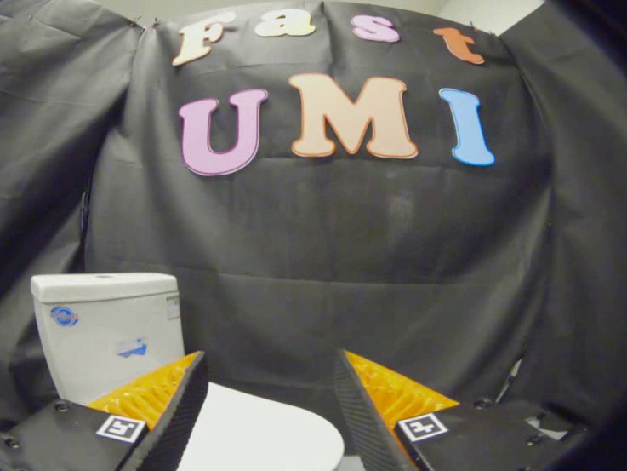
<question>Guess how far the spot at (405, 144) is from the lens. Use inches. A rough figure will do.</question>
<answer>About 27 inches.</answer>
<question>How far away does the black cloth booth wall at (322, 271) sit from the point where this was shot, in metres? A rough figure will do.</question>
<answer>Maybe 0.72 metres.</answer>
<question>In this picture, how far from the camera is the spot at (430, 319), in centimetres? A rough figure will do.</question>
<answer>70 centimetres or so.</answer>
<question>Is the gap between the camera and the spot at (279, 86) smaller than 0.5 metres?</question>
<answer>no</answer>
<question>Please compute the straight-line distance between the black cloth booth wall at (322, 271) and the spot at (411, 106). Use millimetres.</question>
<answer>Roughly 602 millimetres.</answer>
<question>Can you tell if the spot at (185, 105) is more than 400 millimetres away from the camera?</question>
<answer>yes</answer>
